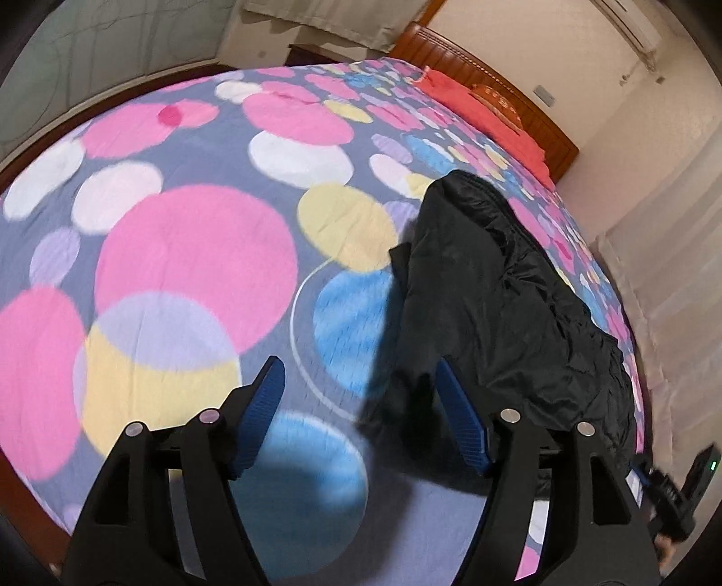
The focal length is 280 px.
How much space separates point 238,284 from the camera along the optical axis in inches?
6.68

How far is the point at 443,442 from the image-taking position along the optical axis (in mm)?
143

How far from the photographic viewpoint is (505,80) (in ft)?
4.08

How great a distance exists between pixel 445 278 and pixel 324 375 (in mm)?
102

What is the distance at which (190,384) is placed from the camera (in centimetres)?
12.4

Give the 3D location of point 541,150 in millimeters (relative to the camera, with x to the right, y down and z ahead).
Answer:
(1184, -926, 1372)

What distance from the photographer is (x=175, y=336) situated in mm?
132

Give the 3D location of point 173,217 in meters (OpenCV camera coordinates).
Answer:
(-0.138, -0.054, 0.165)

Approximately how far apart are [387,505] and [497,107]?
5.451 ft

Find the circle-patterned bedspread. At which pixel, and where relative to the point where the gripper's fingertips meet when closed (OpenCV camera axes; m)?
(180, 252), offset (-0.122, -0.061, 0.027)

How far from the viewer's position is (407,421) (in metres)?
0.14

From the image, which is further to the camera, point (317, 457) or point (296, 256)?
point (296, 256)

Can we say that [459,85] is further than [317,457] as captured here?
Yes

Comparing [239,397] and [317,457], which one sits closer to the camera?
[239,397]

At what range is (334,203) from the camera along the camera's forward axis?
253 millimetres

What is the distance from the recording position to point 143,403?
0.10 metres

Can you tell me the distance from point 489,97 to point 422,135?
105.2 cm

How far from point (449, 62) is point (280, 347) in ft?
6.40
